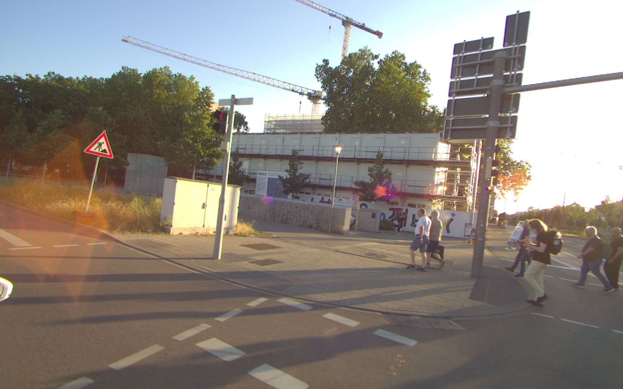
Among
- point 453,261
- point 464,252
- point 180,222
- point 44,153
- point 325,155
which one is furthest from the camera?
point 325,155

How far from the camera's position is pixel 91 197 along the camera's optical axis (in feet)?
53.5

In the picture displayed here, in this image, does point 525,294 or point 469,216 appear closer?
point 525,294

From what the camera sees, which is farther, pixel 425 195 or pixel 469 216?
pixel 425 195

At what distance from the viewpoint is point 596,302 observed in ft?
24.3

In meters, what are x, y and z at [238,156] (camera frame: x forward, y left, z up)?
(36.61, 8.50, 5.12)

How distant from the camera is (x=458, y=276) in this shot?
9.13 m

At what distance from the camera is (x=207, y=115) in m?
14.4

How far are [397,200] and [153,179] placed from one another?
2565 centimetres

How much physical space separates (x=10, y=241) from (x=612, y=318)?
40.0 ft

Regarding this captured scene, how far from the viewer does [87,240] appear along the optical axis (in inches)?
309

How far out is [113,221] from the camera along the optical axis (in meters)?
10.6

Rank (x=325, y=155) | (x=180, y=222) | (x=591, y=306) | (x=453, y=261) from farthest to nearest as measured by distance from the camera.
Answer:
(x=325, y=155) → (x=453, y=261) → (x=180, y=222) → (x=591, y=306)

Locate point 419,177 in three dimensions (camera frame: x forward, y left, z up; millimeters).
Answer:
(28898, -9580, 2235)

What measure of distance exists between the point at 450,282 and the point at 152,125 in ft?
231

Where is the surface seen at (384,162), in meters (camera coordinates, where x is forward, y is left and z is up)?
(30.63, -6.89, 3.74)

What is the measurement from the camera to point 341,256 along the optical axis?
33.7 feet

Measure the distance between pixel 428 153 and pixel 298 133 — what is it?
14647 mm

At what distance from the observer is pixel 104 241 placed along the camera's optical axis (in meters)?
8.10

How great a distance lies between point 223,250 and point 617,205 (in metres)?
61.2

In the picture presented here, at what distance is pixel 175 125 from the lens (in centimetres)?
7462

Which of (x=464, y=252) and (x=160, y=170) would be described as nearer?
(x=464, y=252)

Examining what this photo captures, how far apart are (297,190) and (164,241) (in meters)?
22.8
